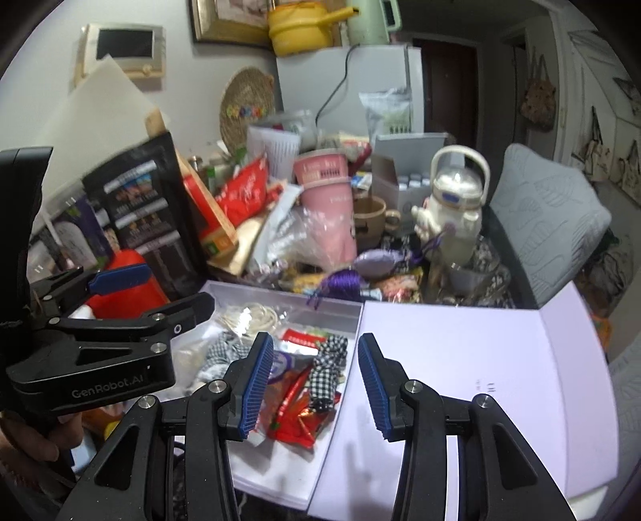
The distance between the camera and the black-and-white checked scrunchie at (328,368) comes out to 22.8 centimetres.
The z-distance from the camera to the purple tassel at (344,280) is 28.6 centimetres.
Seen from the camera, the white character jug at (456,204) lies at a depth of 29.6 centimetres.
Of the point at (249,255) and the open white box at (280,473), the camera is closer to the open white box at (280,473).
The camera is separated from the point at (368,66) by 58.6 centimetres.
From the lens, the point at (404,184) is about 43.1 centimetres away.
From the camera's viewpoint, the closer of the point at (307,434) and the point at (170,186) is the point at (307,434).
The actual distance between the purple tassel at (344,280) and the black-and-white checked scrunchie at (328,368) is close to 10.4 centimetres.
